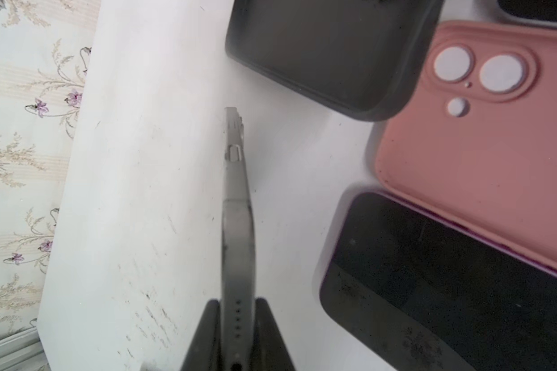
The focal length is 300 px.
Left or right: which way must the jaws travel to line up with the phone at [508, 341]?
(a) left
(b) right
b
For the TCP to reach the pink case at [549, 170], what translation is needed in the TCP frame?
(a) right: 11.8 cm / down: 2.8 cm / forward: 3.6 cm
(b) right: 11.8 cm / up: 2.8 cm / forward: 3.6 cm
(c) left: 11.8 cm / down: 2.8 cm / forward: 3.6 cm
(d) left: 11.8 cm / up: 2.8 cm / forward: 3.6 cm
b
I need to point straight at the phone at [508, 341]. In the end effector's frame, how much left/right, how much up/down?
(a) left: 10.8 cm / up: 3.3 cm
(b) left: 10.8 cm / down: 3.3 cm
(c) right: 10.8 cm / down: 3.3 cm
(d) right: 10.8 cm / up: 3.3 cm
c
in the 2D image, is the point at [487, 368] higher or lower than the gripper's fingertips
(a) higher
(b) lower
b
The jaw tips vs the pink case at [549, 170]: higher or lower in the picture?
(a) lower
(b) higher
a
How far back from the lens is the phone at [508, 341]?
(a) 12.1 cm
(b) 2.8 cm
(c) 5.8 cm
a
